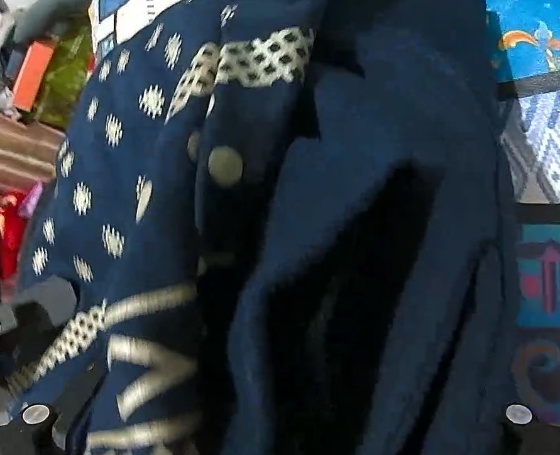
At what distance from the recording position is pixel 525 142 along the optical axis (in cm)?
10.9

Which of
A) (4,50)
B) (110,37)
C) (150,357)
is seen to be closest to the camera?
(150,357)

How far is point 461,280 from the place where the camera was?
0.07 meters

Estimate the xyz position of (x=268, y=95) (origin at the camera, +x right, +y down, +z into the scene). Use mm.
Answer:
(-3, -29, 82)

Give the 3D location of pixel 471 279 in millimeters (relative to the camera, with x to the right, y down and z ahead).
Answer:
(41, 11, 76)

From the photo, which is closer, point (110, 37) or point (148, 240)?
point (148, 240)

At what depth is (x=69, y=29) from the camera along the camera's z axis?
1284 mm

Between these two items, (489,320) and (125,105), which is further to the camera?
(125,105)

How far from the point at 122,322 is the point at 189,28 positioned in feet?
0.27

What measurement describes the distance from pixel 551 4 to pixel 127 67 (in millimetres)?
163

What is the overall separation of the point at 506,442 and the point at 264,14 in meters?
0.11

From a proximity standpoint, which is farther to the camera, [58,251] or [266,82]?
[58,251]

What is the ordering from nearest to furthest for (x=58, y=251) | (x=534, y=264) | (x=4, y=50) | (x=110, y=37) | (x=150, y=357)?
(x=150, y=357) < (x=534, y=264) < (x=58, y=251) < (x=110, y=37) < (x=4, y=50)

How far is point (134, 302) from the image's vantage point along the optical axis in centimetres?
6.7

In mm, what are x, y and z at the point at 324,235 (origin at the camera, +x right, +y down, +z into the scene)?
(8, 2, 71)

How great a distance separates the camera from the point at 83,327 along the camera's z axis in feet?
0.40

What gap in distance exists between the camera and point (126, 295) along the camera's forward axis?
0.222 feet

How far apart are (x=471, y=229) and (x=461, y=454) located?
0.05 m

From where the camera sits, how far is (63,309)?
0.13 m

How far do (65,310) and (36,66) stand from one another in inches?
59.16

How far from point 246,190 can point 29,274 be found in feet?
0.42

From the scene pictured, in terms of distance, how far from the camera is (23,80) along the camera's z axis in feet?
3.87

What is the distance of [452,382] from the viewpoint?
0.07m
